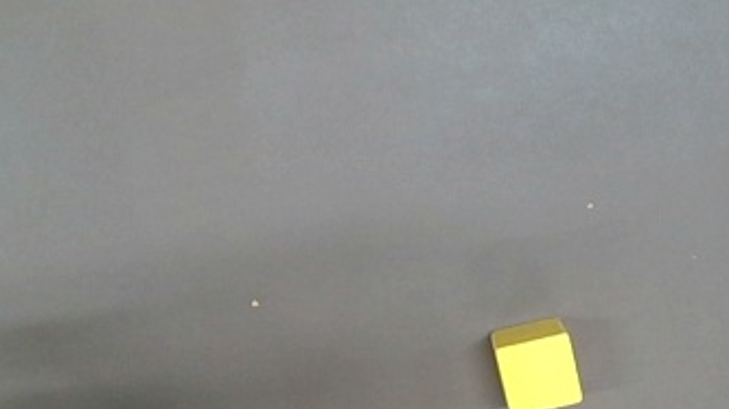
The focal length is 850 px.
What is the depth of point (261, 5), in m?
0.569
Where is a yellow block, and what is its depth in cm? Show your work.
Pixel: (539, 366)
Opposite edges: (498, 377), (574, 358)
Apparent size = √((574 - 498)² + (377 - 358)²) = 78 px
Actual size ≈ 5.2 cm
Depth = focal length × actual size / apparent size = 850 × 5.2 / 78 = 56.7 cm
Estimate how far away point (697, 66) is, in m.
0.567
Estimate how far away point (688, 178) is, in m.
0.580
